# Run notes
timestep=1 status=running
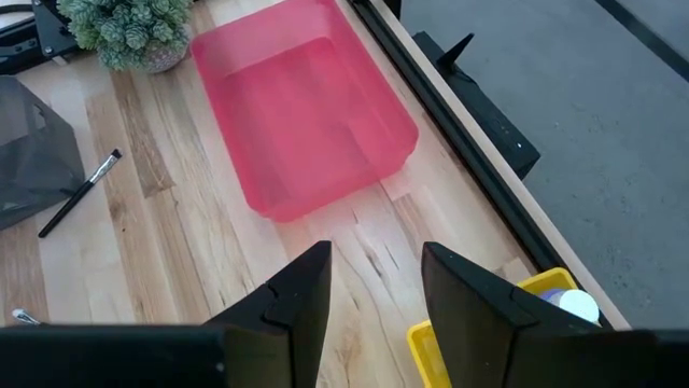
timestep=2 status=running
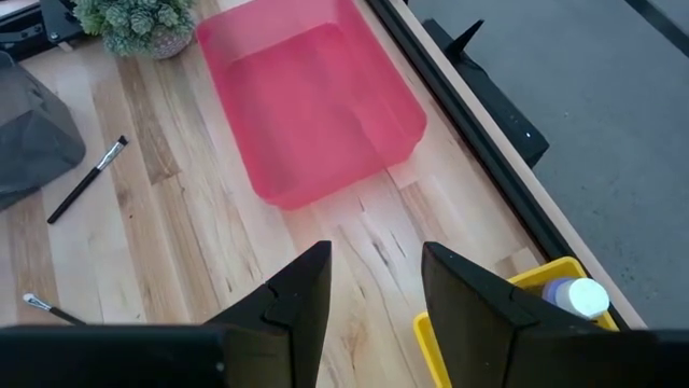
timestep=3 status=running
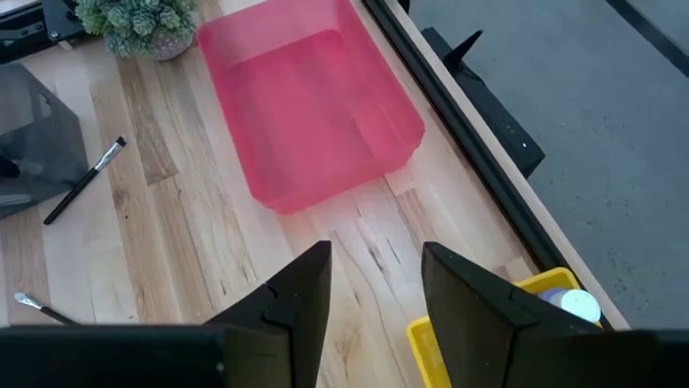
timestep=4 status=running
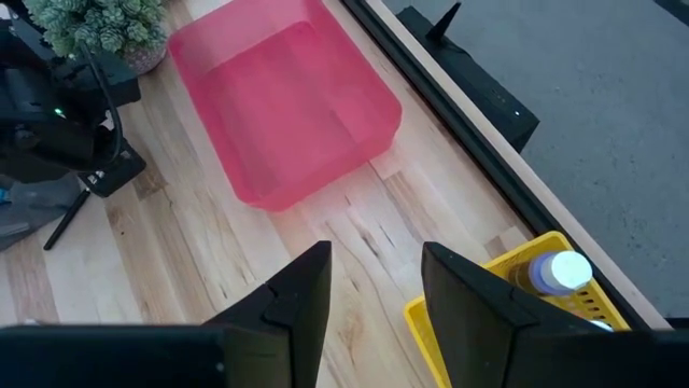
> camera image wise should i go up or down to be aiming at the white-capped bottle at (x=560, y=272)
down
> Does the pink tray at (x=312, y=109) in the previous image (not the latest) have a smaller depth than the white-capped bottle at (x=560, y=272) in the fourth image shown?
no
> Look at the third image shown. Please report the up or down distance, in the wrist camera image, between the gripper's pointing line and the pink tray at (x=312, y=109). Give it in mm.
up: 2
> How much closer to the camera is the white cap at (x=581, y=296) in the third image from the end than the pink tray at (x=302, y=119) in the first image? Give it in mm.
201
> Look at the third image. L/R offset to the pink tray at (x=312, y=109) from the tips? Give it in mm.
left: 53
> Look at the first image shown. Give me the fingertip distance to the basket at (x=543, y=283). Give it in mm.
263
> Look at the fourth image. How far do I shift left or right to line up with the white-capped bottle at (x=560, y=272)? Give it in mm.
right: 144
